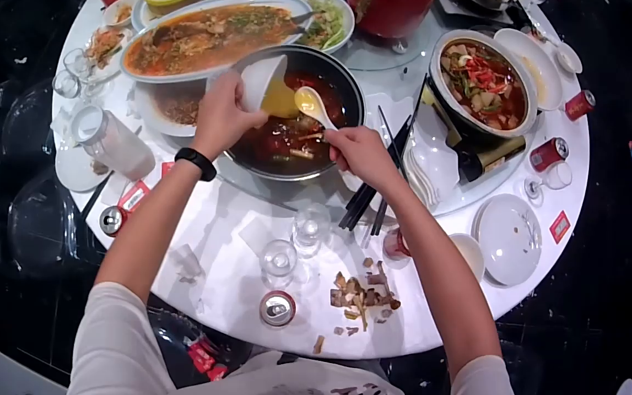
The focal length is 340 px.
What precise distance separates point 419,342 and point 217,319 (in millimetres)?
449

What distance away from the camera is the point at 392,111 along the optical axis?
0.714m

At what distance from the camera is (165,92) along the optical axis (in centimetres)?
67.3

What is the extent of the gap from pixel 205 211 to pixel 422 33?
0.764m

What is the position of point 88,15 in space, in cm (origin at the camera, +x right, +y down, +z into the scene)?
(-73.0, -65.6, 83.4)

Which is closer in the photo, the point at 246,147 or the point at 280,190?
the point at 246,147

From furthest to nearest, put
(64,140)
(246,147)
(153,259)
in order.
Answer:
(64,140), (246,147), (153,259)

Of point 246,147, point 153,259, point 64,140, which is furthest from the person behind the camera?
point 64,140

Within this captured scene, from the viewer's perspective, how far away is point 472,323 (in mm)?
340

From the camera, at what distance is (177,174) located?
38.4cm

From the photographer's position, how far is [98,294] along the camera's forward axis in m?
0.287

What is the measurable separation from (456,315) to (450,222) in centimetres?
42.6

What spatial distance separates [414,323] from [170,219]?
551mm

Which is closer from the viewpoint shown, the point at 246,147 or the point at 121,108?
the point at 246,147

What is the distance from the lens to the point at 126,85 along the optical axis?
754 millimetres

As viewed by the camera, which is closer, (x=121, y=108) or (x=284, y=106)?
(x=284, y=106)

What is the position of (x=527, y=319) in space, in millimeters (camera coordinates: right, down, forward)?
(1176, 603, 1474)

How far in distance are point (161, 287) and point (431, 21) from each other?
104.4 centimetres

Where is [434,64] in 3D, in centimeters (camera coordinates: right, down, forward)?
(24.8, -26.9, 61.9)

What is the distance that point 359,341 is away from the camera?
662 mm

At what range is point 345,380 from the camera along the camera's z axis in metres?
0.427

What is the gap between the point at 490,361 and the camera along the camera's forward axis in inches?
11.69

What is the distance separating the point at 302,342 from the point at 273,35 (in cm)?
65.2
